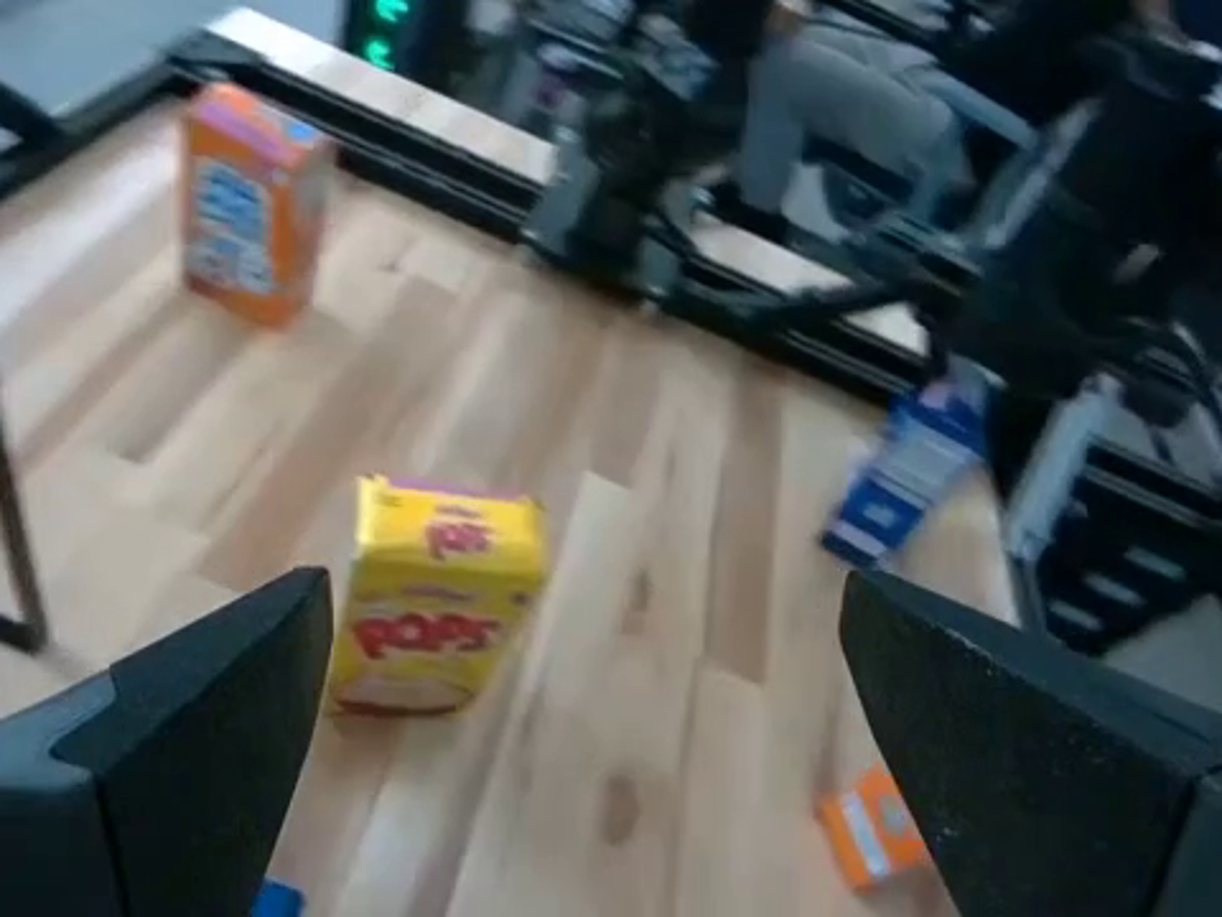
closer to camera (the yellow cereal box at x=446, y=584 vs the orange box at x=258, y=161) = The yellow cereal box.
the orange box at x=258, y=161 longest dimension = 0.13 metres.
the yellow cereal box at x=446, y=584 est. width = 0.07 metres.
gripper opening for the orange box at x=258, y=161 = 0.08 metres.
spatial distance the orange box at x=258, y=161 to the yellow cereal box at x=446, y=584 = 0.27 metres.
